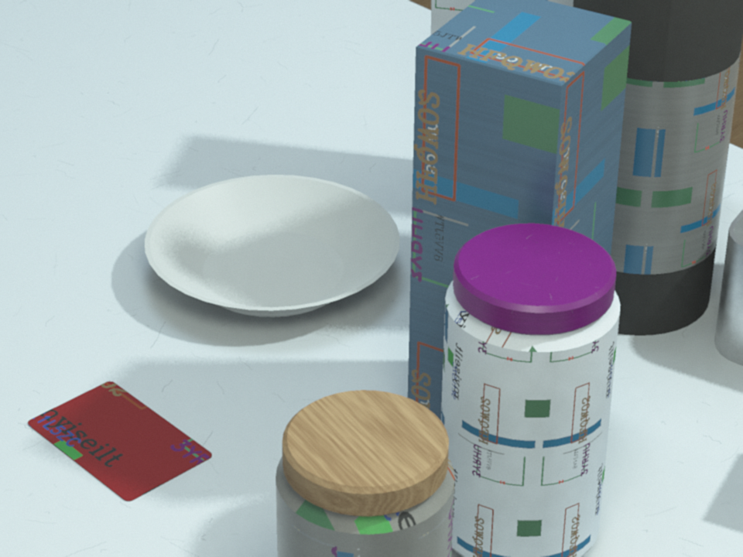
Q1. Checking: how far is the card near <119, 440> from the plate near <272, 244>, in millimetres? Digits only.
A1. 194

Q2. Is the jar near <529, 390> or the plate near <272, 244> the nearer one?
A2. jar

Q3. How far is the card near <119, 440> from me, looking through this camera, in millimetres? Digits only.
A3. 979

Q4. How much distance separates the camera from the point at <573, 290>, in millimetres? Digits only.
A4. 827

Q5. Can you measure the point at <581, 182> to the jar near <529, 390>, in millimetres? Digits only.
A5. 114

Q6. How far are the point at <572, 98> and the point at <573, 290> from each other, in millimetres? Digits only.
A6. 88

Q7. More than 680 millimeters between the camera and the point at <581, 182>?
A7. yes

Q8. depth of the point at <443, 527>
(in millimetres) Digits only.
A8. 787

